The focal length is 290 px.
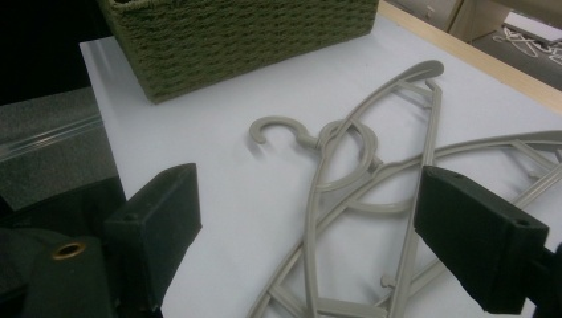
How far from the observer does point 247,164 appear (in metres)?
0.30

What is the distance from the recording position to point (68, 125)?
1.22 metres

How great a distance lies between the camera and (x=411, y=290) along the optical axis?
20.9cm

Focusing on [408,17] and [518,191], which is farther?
[408,17]

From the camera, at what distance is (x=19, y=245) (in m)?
0.31

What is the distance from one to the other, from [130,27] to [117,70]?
0.445 ft

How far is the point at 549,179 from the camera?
0.27 m

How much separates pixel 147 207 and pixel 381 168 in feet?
0.85

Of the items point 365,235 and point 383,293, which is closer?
point 383,293

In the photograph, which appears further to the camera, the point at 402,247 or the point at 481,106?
the point at 481,106

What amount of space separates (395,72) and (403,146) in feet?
0.49

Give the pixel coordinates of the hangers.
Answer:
(310, 232)

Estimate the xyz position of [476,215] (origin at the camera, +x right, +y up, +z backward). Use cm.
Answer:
(5.1, -1.5, -7.5)

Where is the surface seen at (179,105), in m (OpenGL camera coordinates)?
(-0.127, 0.067, -0.362)

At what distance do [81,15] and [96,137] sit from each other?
47.2 cm

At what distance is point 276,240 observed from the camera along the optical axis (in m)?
0.25

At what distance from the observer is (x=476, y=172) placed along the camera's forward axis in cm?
30.2

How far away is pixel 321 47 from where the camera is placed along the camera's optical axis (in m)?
0.45
